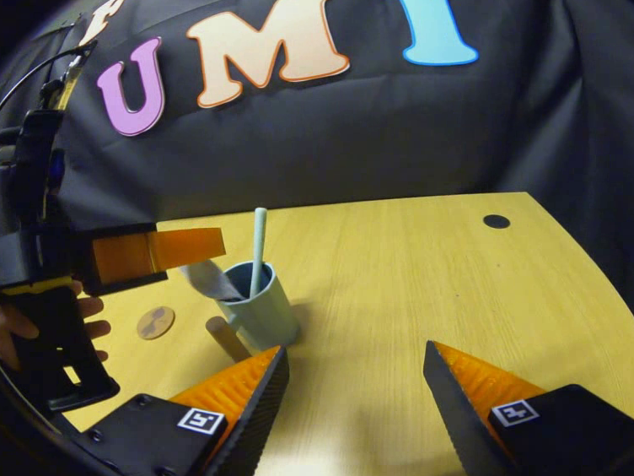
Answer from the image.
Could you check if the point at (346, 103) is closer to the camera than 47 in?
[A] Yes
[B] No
A
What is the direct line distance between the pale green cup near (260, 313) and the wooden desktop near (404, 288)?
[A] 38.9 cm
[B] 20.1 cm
B
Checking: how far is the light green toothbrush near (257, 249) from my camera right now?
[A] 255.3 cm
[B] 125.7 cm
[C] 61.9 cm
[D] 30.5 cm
D
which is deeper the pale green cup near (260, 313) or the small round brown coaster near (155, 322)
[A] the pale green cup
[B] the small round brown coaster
B
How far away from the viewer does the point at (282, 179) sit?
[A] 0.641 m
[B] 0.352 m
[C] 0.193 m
A
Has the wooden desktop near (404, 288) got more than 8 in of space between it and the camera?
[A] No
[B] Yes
B
